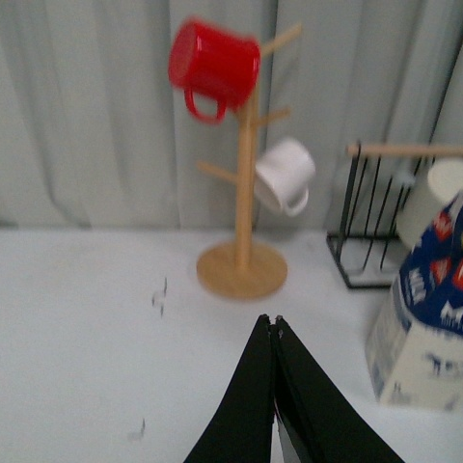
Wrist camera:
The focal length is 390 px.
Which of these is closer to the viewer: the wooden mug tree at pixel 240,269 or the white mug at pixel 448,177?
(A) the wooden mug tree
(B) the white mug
(B) the white mug
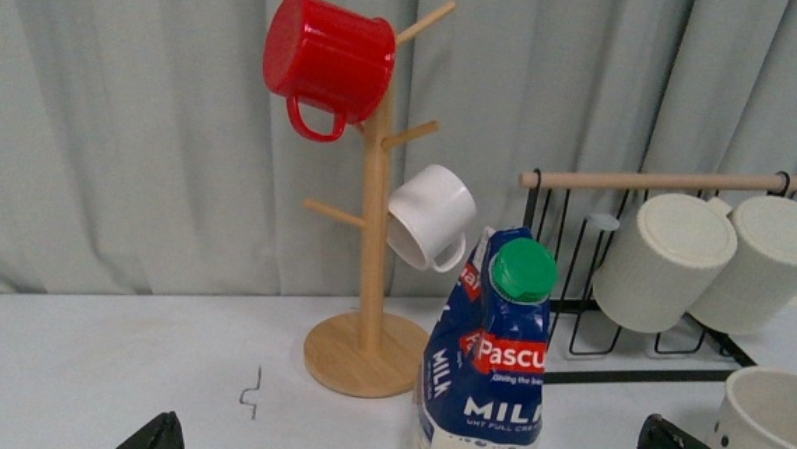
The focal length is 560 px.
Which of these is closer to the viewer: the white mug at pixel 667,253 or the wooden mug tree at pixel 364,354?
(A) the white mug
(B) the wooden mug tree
(A) the white mug
